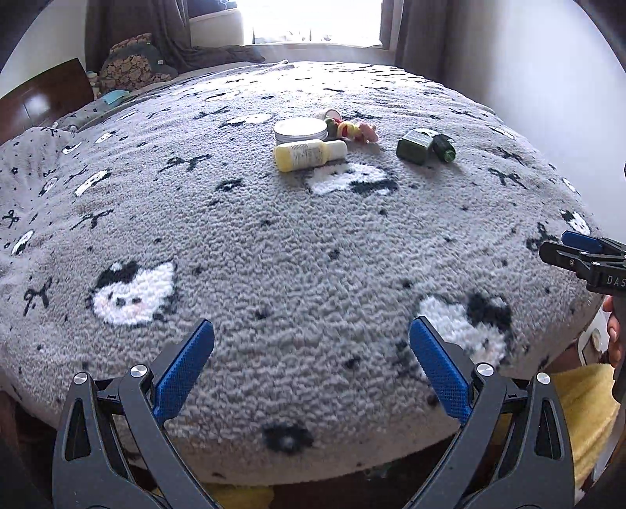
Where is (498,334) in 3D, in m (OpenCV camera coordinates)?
(0.136, 0.061, 0.131)

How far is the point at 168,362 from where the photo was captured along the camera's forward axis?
0.236 ft

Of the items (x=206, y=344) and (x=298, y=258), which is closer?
(x=206, y=344)

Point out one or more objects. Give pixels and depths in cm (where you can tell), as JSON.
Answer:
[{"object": "bright window", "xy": [313, 19]}, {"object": "dark wooden headboard", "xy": [42, 98]}, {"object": "white lid", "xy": [300, 130], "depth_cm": 26.7}, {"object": "dark green square glass bottle", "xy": [413, 145]}, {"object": "grey fleece blanket", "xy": [297, 250], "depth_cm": 17.8}, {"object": "dark green round cap", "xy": [444, 147], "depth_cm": 27.4}]

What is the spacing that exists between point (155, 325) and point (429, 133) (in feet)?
1.48

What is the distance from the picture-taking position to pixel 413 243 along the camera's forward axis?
185 millimetres

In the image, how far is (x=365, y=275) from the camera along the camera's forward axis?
0.17 m

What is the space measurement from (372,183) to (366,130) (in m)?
0.10

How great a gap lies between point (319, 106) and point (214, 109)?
9.26 inches

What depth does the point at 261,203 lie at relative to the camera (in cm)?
21.4

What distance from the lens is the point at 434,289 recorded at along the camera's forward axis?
154mm

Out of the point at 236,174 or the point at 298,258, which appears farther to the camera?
the point at 236,174

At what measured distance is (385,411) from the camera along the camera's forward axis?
11.4 cm

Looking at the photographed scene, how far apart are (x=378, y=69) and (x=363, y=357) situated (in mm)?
1237

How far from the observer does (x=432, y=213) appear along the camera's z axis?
8.33 inches

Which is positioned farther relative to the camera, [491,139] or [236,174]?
[491,139]

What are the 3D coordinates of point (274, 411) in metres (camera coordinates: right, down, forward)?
(-0.022, 0.090, 0.113)

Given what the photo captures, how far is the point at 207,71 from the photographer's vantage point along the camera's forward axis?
1.00 metres
